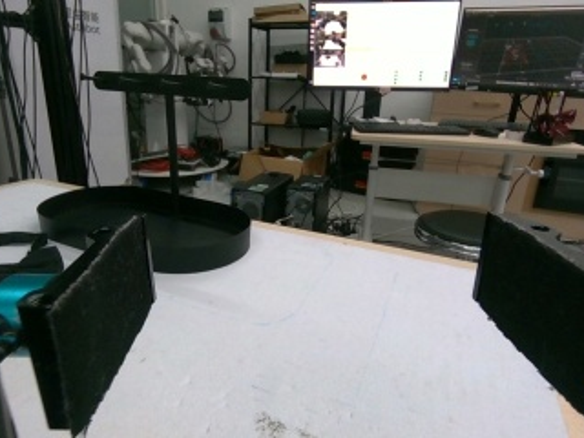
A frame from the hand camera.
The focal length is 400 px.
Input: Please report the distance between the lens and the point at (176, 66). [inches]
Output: 115.6 in
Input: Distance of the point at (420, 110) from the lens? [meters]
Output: 3.013 m
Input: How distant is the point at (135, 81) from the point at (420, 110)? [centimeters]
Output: 285.6 cm
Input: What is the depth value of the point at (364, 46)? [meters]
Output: 1.683 m
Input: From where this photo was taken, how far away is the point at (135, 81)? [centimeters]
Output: 48.0 cm
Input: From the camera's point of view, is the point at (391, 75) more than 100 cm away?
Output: Yep
